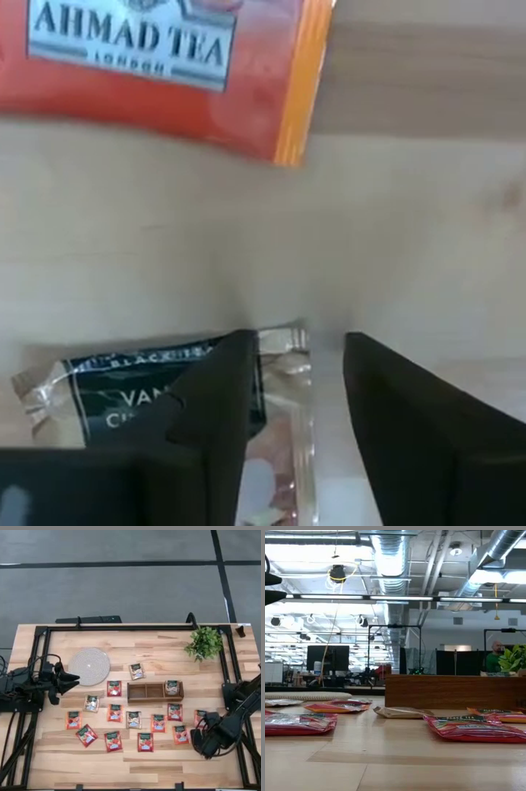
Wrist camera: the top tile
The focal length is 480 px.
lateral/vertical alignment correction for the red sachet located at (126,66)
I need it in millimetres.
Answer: left: 32 mm, up: 59 mm
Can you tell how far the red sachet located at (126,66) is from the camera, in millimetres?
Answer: approx. 79 mm
